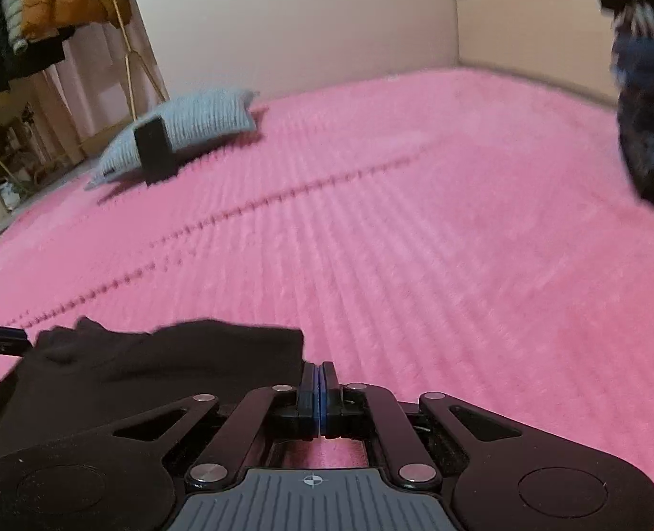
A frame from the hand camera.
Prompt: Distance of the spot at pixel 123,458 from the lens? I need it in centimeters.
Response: 5.4 cm

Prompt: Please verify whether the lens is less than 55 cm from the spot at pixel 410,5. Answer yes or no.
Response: No

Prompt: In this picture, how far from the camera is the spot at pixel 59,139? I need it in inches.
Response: 60.8 in

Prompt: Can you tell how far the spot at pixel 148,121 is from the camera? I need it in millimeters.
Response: 705 mm

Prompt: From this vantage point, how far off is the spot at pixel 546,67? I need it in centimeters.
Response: 77.5 cm

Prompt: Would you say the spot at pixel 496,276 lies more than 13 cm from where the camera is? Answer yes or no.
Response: Yes

